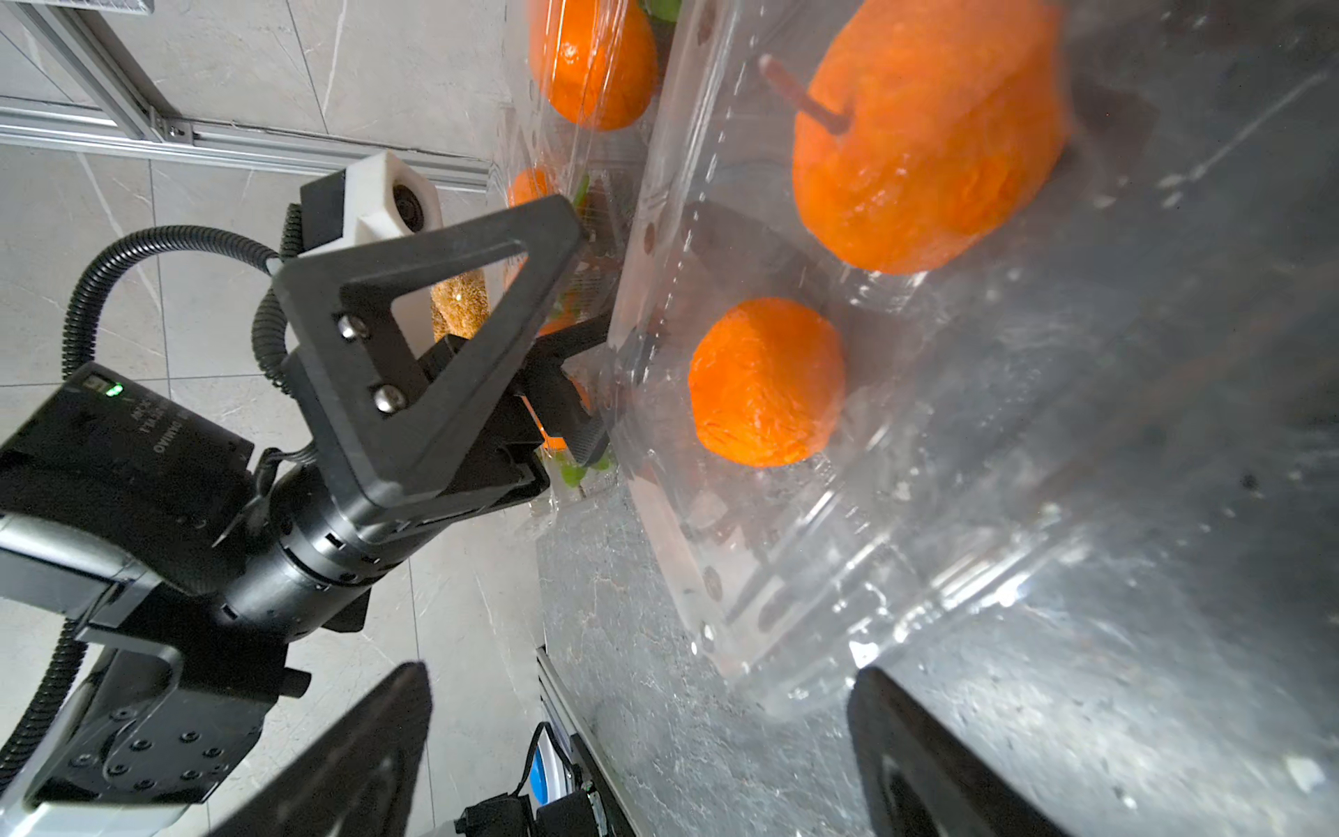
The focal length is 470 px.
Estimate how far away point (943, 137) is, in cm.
9.6
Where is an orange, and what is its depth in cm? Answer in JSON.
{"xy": [769, 370], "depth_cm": 14.8}
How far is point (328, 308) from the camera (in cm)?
11.5
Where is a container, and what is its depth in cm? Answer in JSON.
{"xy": [1090, 379], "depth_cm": 10.7}
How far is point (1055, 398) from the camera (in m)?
0.113
